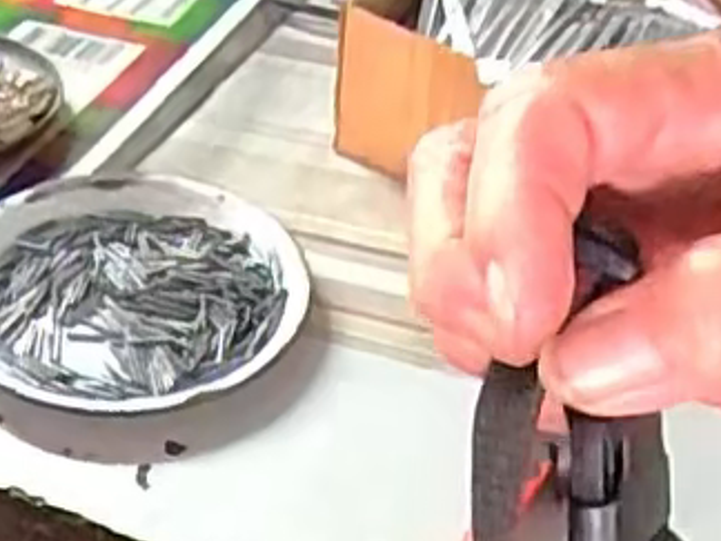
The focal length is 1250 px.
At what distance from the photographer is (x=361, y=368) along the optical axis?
0.454 meters

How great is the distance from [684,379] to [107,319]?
298 millimetres

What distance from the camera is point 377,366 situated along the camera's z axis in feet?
1.491

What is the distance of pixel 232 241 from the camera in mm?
497

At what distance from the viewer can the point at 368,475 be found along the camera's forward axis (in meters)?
0.410

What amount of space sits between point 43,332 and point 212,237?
0.085 m

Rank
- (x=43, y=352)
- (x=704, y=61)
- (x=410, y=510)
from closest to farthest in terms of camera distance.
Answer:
(x=704, y=61) → (x=410, y=510) → (x=43, y=352)

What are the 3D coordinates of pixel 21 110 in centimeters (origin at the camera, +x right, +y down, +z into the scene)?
(-14.9, -7.1, 53.5)

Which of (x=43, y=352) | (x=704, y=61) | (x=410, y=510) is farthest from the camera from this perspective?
(x=43, y=352)

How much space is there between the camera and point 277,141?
22.19 inches

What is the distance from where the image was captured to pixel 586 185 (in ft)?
0.689

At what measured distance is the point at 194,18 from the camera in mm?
642

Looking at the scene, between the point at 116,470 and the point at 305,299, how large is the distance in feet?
0.344

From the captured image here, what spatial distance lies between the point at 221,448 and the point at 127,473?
3.4 centimetres

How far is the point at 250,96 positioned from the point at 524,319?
0.411 m

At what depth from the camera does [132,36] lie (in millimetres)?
631

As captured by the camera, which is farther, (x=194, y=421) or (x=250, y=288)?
(x=250, y=288)

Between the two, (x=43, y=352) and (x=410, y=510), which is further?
(x=43, y=352)

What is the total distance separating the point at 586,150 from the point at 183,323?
272 millimetres

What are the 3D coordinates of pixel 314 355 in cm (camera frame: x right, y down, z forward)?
(-1.7, 3.1, 45.2)

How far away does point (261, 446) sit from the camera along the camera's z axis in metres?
0.418

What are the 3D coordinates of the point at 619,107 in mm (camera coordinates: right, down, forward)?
(40, -26, 206)

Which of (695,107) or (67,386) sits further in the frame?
(67,386)
